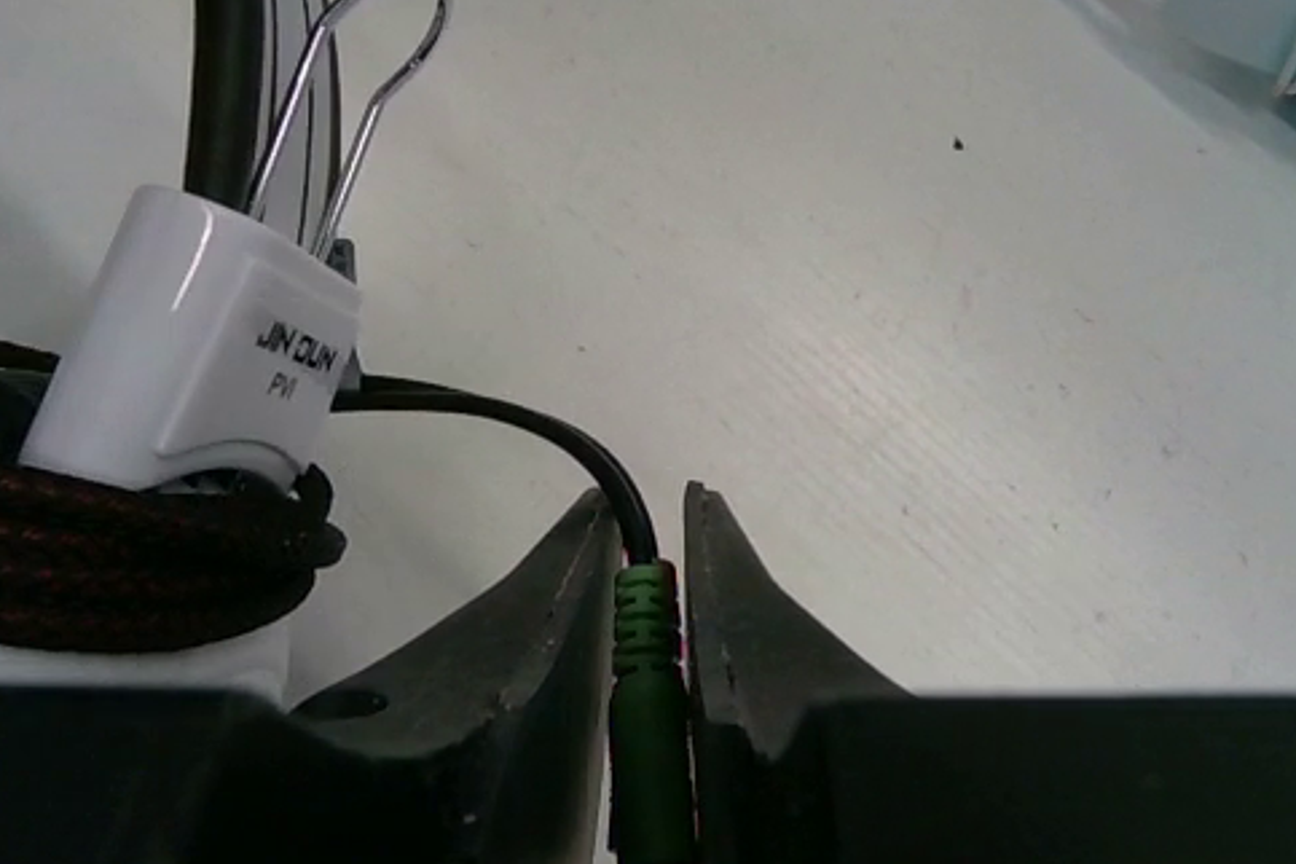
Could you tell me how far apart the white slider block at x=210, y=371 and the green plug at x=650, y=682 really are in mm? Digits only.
58
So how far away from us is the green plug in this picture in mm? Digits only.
117
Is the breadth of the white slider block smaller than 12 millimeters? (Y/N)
N
